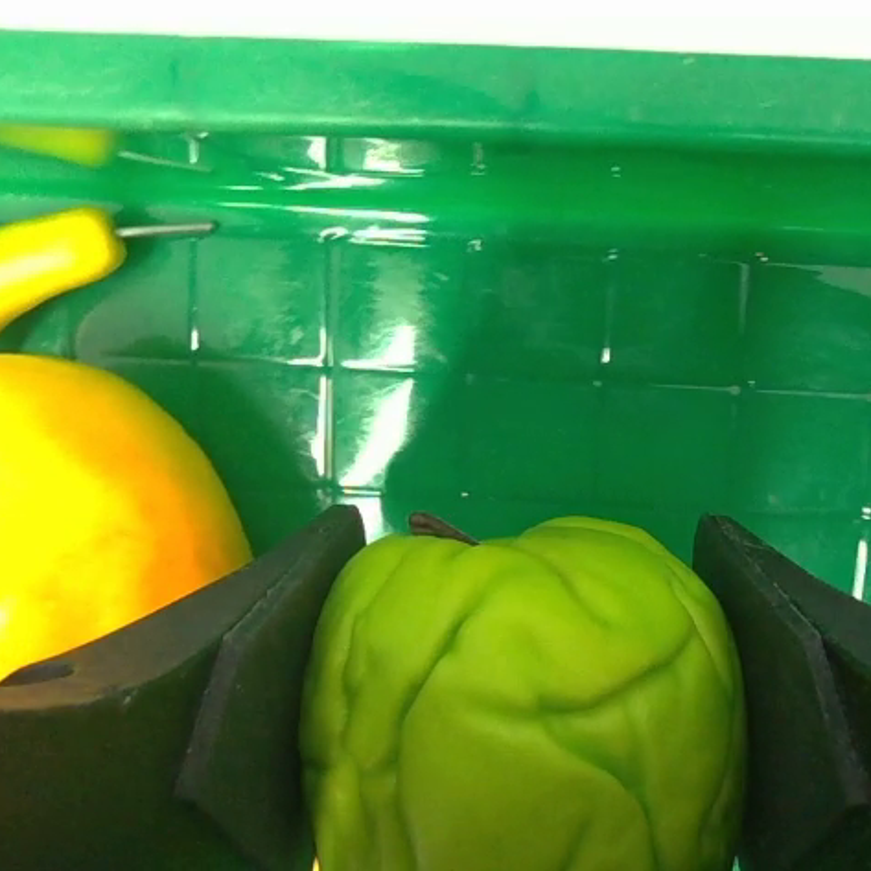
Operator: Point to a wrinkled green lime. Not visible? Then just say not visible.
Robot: (525, 696)
